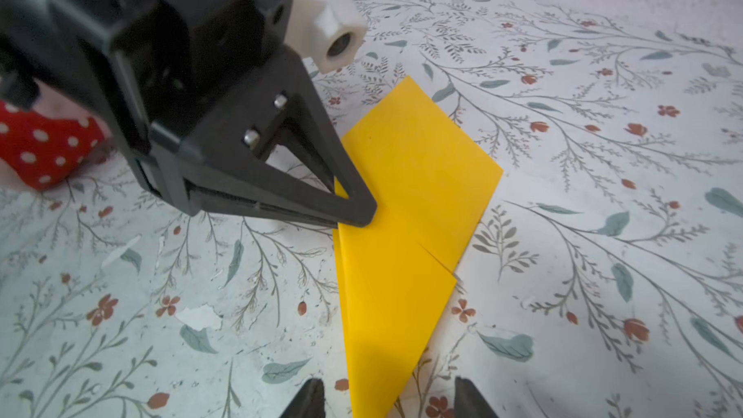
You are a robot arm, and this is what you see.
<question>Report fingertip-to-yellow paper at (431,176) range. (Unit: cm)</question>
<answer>12.7cm.</answer>
